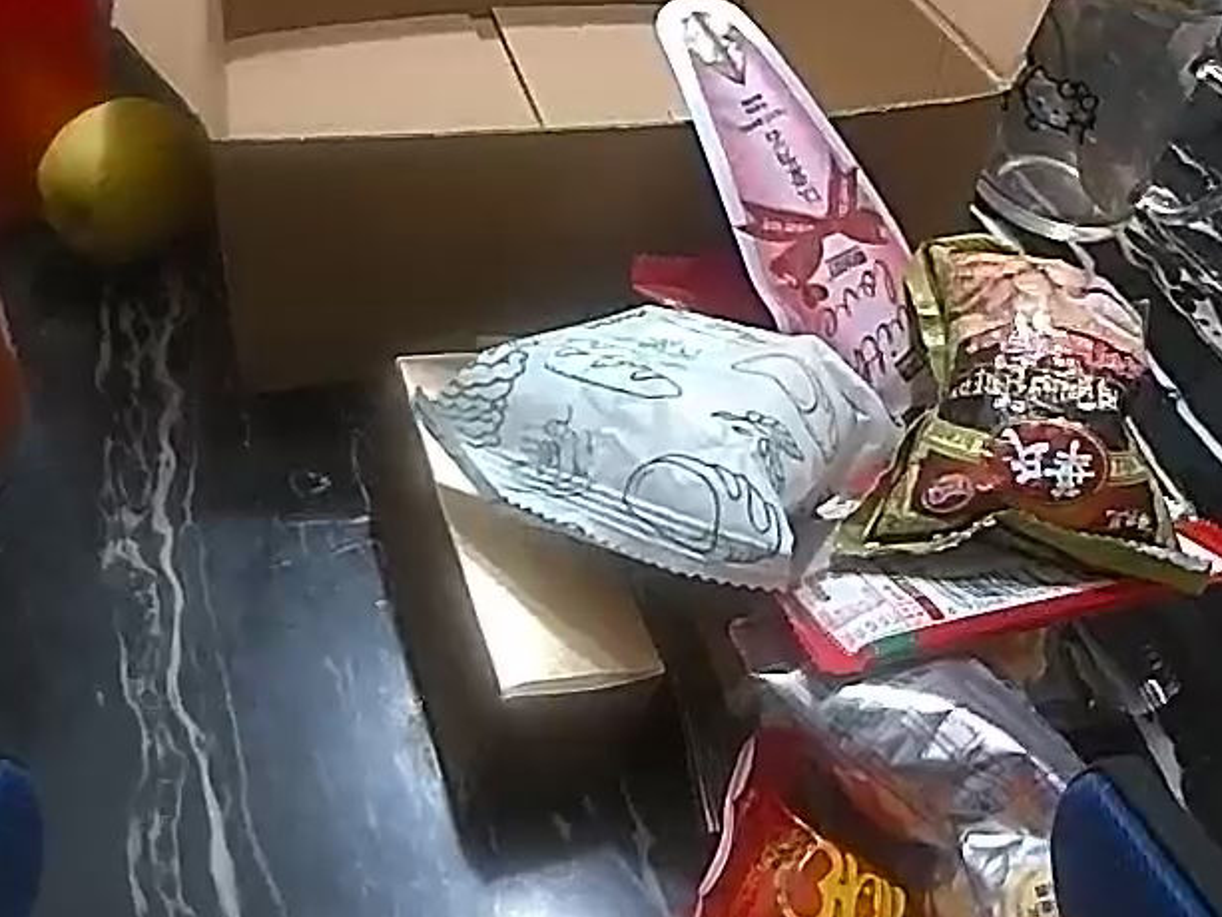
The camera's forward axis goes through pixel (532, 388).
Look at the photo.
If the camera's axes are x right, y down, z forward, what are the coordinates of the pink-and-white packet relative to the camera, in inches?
(2.8, -1.8, 12.2)
